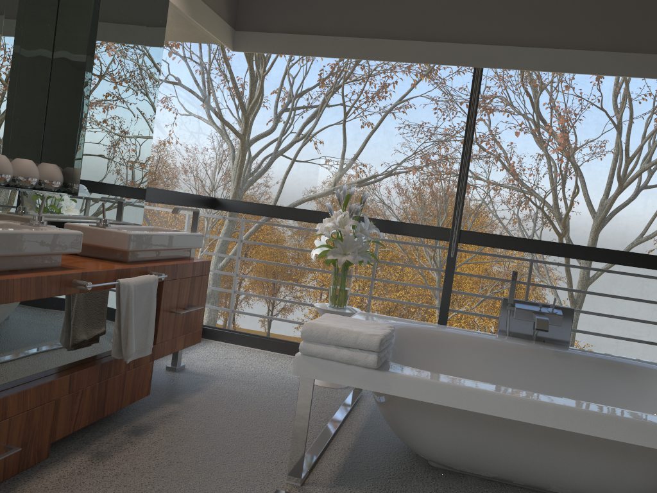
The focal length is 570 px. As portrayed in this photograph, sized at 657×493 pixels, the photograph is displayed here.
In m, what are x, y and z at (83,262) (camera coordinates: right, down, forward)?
(-1.06, 0.09, 2.47)

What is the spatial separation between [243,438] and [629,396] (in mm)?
1944

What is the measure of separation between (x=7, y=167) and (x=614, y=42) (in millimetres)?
3555

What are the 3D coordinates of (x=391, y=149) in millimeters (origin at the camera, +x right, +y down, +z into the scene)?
(661, -966, 6008)

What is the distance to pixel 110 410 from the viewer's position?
2499 mm

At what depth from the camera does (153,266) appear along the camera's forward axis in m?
2.68

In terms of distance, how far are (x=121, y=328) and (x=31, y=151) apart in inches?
42.2

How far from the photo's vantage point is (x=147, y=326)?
253 cm

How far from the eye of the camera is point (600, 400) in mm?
2929

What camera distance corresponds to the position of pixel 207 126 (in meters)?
6.37

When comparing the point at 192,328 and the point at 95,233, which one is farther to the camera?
the point at 192,328

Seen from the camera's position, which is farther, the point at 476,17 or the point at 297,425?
the point at 476,17

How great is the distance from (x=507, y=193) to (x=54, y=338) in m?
4.43

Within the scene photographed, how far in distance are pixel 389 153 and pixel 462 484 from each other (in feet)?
13.5

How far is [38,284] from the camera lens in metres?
1.97

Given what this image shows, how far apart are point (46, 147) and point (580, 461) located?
2778 millimetres

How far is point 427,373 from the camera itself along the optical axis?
2161 millimetres

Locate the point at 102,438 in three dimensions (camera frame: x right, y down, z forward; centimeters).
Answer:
(-95, 83, 238)

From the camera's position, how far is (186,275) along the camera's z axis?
3017mm

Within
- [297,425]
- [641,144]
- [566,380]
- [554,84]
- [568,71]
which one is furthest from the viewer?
[641,144]

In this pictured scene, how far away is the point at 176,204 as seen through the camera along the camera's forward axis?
149 inches

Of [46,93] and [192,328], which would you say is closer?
[46,93]

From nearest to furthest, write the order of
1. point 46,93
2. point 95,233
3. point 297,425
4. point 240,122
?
point 297,425, point 95,233, point 46,93, point 240,122
